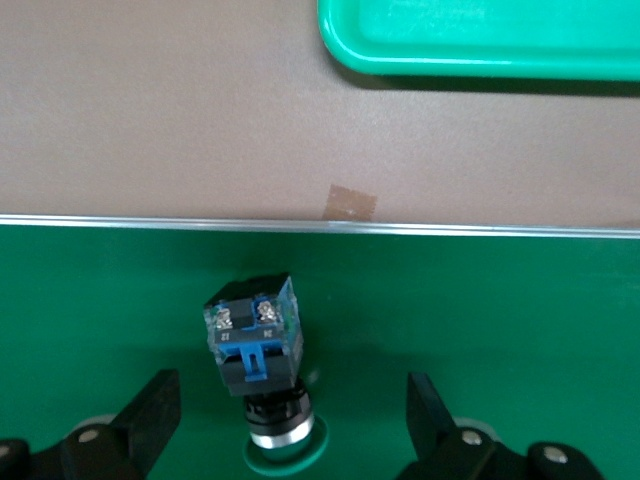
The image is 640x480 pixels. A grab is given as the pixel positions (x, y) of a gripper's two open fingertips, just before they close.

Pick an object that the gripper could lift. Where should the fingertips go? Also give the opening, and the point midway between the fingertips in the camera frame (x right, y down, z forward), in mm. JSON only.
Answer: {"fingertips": [[205, 333], [322, 313]], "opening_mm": 54, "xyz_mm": [-26, 36, 171]}

